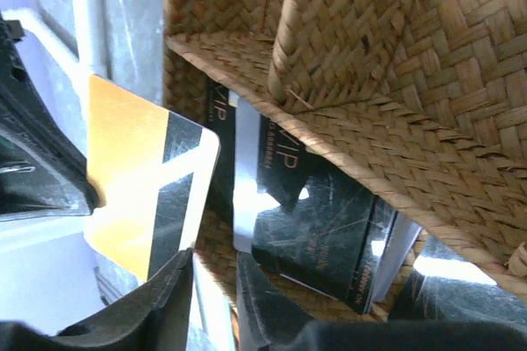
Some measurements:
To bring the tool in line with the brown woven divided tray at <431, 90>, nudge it right.
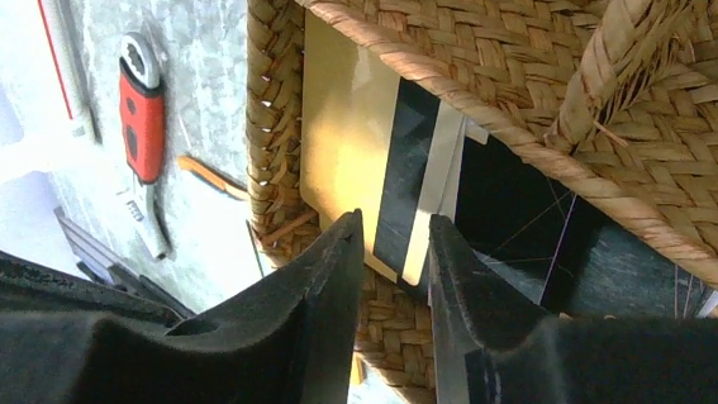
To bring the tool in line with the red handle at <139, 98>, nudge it left.
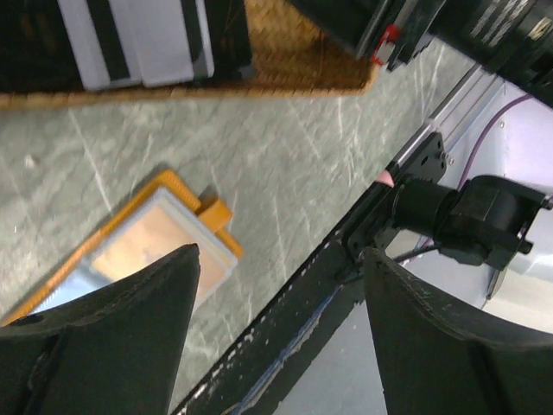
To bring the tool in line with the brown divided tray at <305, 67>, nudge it right.
